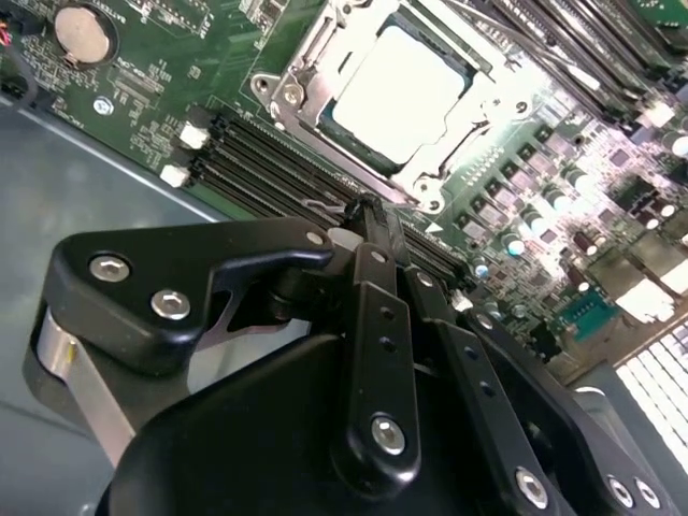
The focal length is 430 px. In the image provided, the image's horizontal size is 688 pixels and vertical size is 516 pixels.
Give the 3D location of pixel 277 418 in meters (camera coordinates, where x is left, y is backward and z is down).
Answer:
(0.010, -0.068, 0.026)

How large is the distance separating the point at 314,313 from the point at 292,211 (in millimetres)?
99

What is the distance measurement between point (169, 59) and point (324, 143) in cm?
7.2

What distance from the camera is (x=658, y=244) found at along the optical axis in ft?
0.667

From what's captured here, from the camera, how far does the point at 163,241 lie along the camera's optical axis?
8.8cm

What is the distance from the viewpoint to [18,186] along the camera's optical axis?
0.191 metres

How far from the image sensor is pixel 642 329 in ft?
0.682

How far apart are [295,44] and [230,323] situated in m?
0.120

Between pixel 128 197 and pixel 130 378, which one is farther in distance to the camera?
pixel 128 197

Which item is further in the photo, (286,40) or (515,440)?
(286,40)

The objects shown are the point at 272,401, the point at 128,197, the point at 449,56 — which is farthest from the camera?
the point at 128,197

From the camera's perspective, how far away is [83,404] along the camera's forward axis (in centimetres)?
7.4

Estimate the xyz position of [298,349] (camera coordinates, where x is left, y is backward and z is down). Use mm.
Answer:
(9, -84, 19)

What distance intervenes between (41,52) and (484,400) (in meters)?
0.208

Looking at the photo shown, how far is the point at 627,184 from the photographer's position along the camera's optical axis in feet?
0.653

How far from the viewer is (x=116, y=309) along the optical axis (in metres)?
0.068

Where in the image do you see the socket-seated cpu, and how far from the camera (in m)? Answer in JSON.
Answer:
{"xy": [397, 96], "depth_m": 0.172}

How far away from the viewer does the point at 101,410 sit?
0.069 metres
